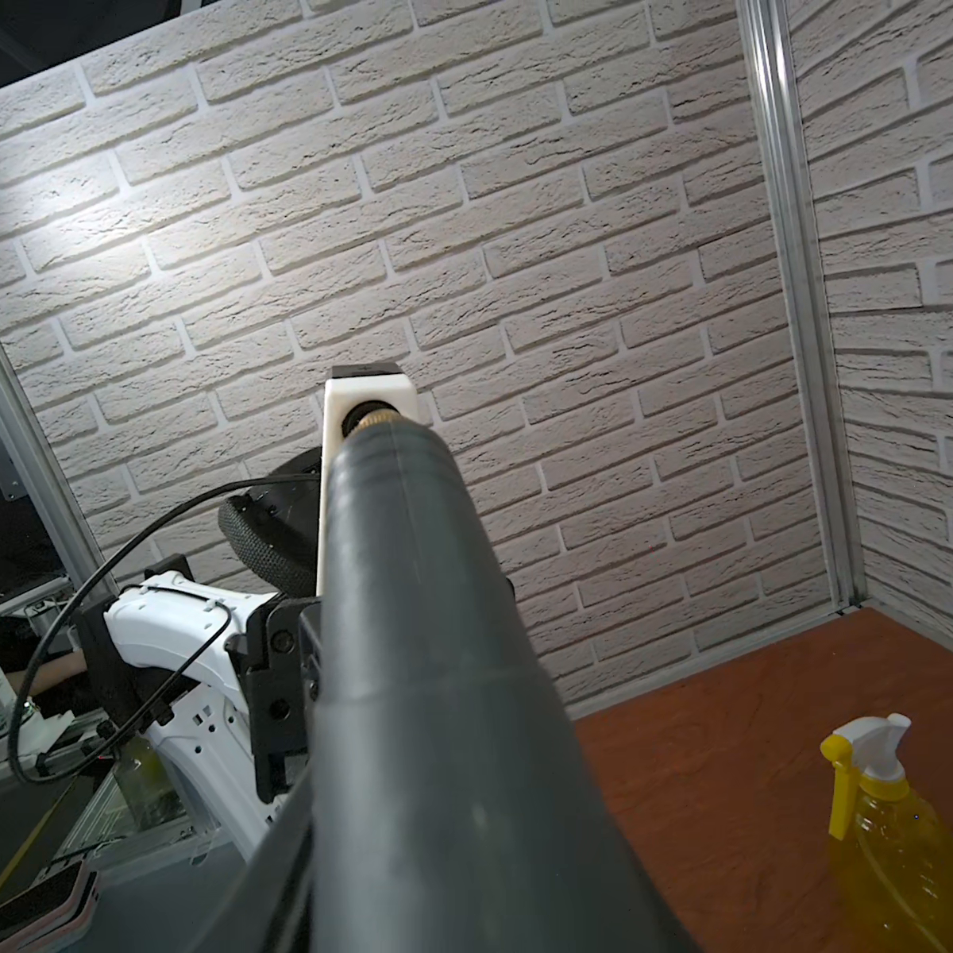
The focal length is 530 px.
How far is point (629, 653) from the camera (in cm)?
83.1
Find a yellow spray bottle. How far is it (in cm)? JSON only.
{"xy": [893, 843], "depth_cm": 41.6}
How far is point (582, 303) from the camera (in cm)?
72.3
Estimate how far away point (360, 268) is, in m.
0.69
